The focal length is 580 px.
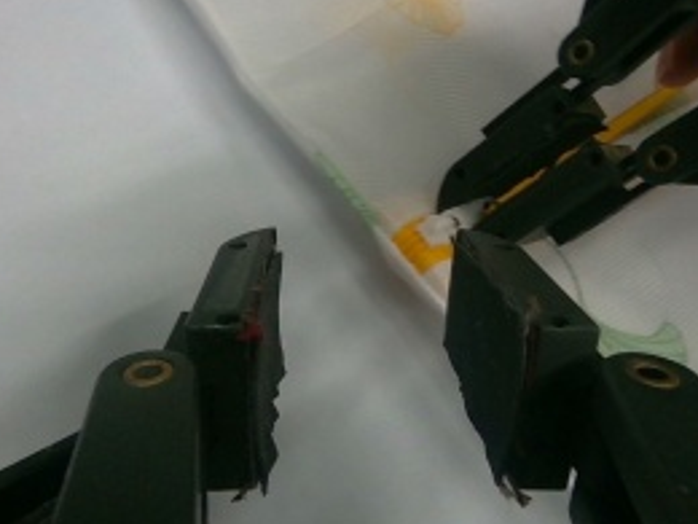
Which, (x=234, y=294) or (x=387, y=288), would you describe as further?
(x=387, y=288)

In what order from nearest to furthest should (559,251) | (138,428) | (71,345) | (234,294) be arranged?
(138,428)
(234,294)
(71,345)
(559,251)

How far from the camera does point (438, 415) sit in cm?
15.2

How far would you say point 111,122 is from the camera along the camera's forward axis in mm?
164

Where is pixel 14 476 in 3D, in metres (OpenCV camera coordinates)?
(-0.038, 0.024, 0.063)

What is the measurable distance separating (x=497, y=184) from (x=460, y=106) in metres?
0.046

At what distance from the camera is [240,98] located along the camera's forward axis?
180mm

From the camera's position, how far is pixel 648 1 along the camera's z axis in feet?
0.431

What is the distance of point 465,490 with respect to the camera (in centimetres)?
14.5

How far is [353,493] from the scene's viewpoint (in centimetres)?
13.7

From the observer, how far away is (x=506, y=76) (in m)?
0.213

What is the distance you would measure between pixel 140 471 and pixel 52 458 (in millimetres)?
19

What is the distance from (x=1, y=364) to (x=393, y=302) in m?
0.099

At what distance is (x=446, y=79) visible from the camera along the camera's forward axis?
0.204 metres

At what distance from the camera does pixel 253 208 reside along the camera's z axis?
0.164 metres

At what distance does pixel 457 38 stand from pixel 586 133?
0.259ft

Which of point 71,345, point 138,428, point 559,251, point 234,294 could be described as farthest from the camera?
point 559,251

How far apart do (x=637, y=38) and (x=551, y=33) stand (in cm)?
10.3

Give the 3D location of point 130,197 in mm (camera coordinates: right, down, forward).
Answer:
(-60, -18, 156)

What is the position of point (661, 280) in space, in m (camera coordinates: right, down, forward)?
(0.102, 0.006, 0.197)

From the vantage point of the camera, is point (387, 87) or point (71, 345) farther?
point (387, 87)

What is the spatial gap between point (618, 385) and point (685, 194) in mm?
173
